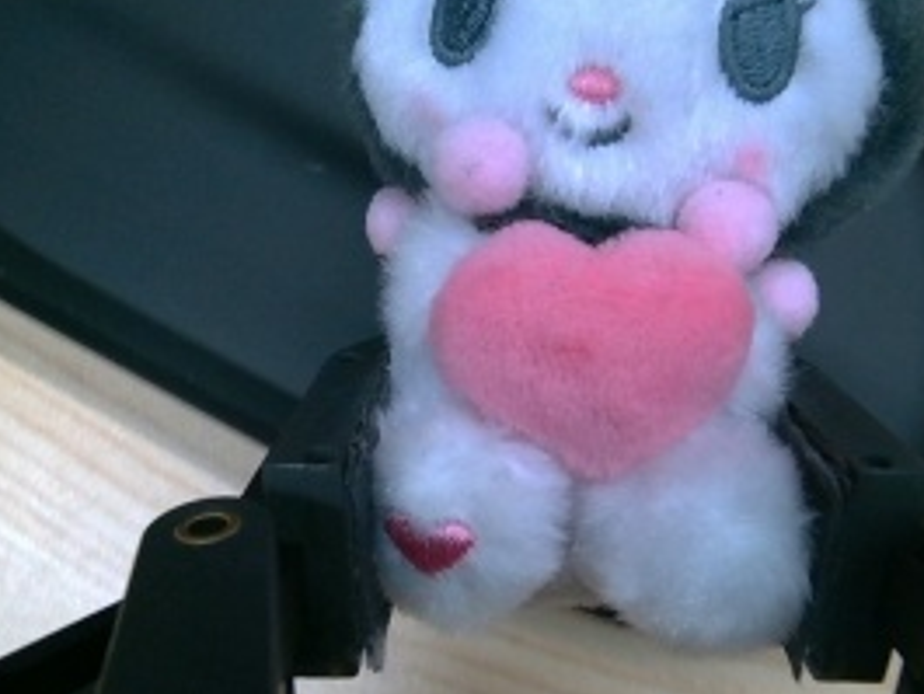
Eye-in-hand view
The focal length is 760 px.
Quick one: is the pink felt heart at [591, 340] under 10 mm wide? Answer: No
